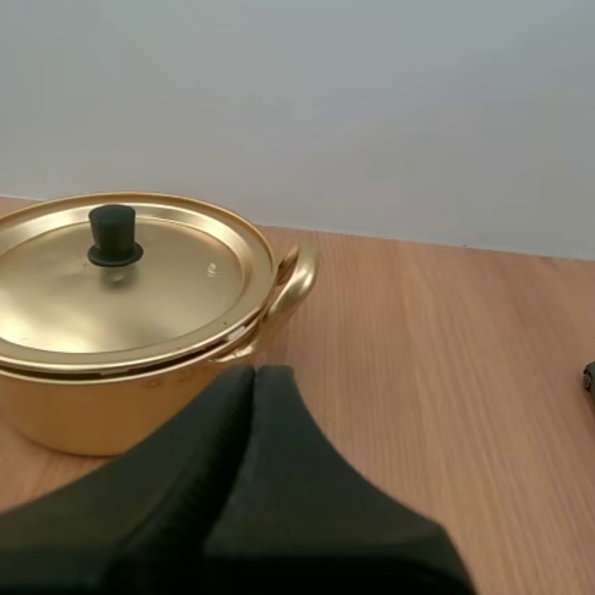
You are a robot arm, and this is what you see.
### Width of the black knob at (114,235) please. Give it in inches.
0.8 in.

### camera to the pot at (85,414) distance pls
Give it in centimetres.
24.4 cm.

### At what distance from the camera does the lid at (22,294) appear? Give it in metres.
0.261 m.

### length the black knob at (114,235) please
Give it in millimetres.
30 mm.

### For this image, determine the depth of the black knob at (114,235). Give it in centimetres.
27.4 cm.

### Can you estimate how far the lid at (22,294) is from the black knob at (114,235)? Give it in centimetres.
5.0 cm.

